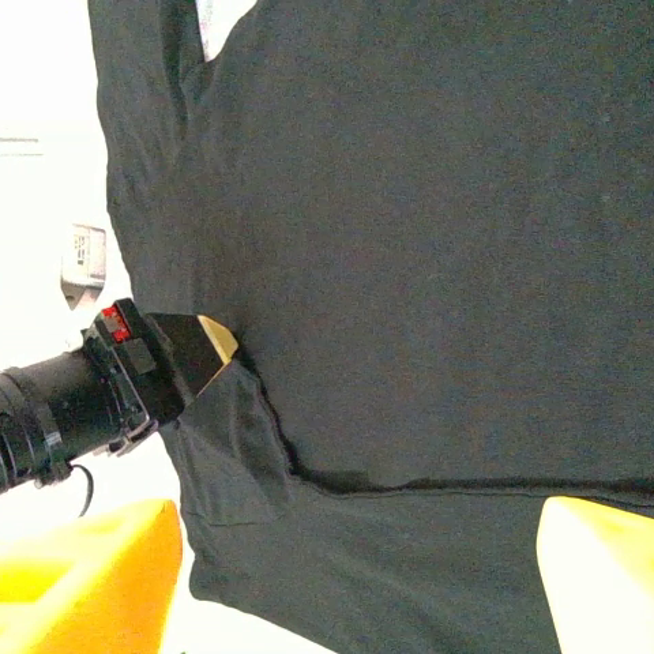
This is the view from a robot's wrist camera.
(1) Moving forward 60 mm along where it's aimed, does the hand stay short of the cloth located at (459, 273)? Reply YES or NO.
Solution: YES.
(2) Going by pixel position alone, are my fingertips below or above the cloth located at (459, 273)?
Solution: Below.
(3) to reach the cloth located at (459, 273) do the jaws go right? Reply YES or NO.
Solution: YES.
